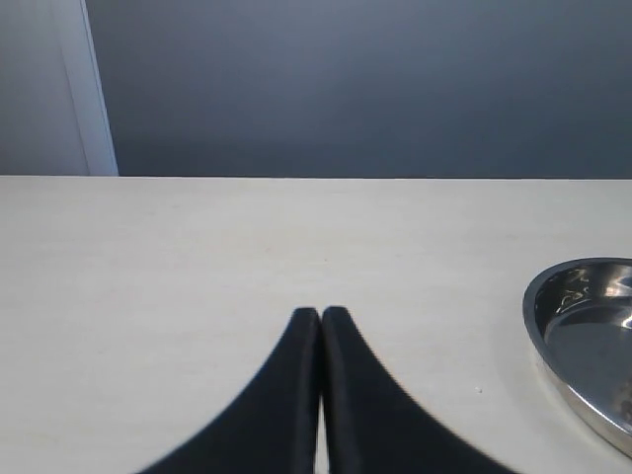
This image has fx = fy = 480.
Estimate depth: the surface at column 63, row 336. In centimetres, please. Approximately 41.0 cm
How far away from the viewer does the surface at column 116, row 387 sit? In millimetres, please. Approximately 362 mm
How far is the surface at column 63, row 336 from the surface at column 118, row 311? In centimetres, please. Approximately 4.7 cm
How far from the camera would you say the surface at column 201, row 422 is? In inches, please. Approximately 13.2 in
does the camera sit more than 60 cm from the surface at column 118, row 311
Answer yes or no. No
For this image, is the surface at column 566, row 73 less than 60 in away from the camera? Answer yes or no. Yes
